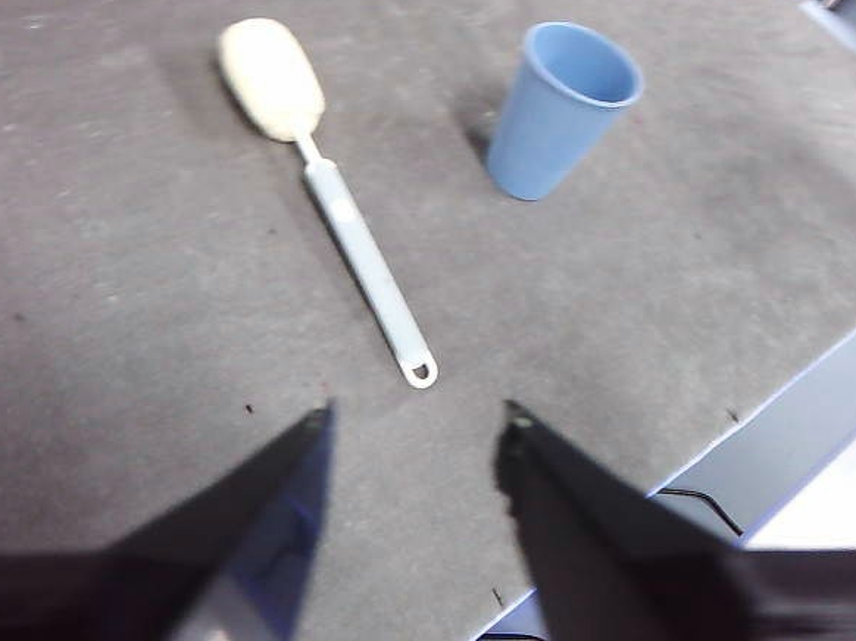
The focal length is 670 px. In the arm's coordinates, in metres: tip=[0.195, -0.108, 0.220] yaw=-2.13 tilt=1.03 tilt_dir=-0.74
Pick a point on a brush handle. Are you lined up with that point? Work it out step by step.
Brush handle: pixel (324, 178)
Going straight down, the gripper lands at: (284, 631)
Gap right in the picture ≈ -0.008 m, after correcting for the viewing angle (in raw pixels, the point is right of the landing spot)
Gap up in the picture ≈ 0.251 m
Picture right, in the arm's axes = (cos(yaw), sin(yaw)) = (cos(-2.13), sin(-2.13)) = (-0.531, -0.848)
Picture up, in the arm's axes = (-sin(yaw), cos(yaw)) = (0.848, -0.531)
Move = gap right × picture right + gap up × picture up = -0.008 × (-0.531, -0.848) + 0.251 × (0.848, -0.531) = (0.217, -0.126) m
Goal = tip + move = (0.195, -0.108) + (0.217, -0.126) = (0.412, -0.234) m
Length of the move = √(0.217² + (-0.126)²) = 0.251 m
Lined up (within 0.02 m)? 0.251 ≥ 0.02, so no
